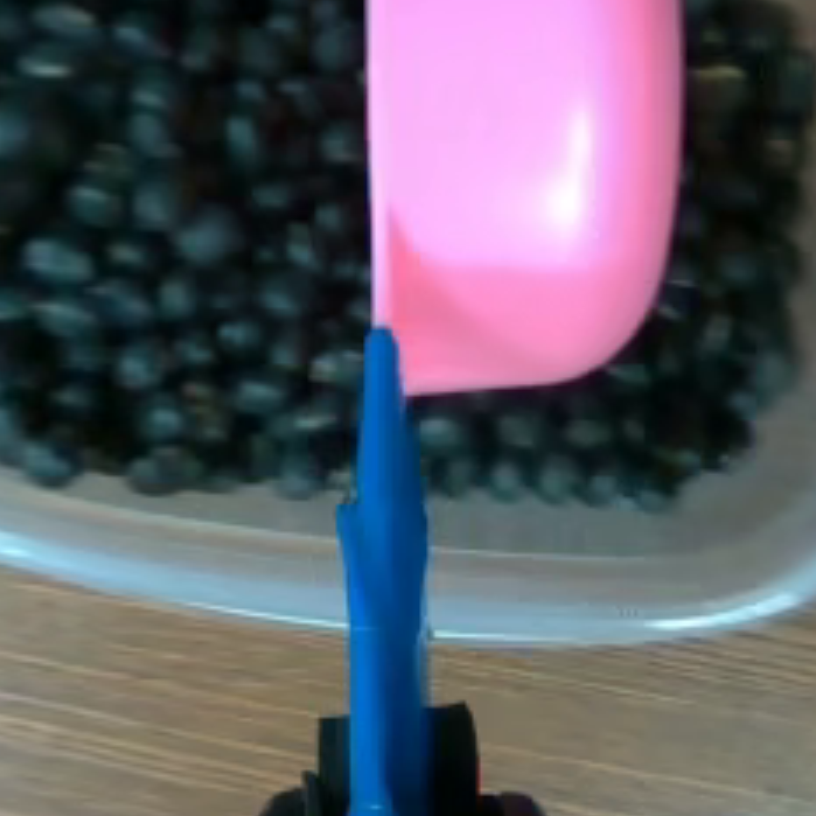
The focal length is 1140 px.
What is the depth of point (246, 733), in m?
0.231
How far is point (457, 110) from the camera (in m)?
0.124
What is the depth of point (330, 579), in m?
0.154
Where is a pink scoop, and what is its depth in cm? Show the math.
Pixel: (527, 78)
Edge pixels: (369, 101), (681, 101)
Size in pixels = 681 - 369 = 312 px
Real size ≈ 3.5 cm
Depth = focal length × real size / size in pixels = 1140 × 3.5 / 312 = 12.8 cm
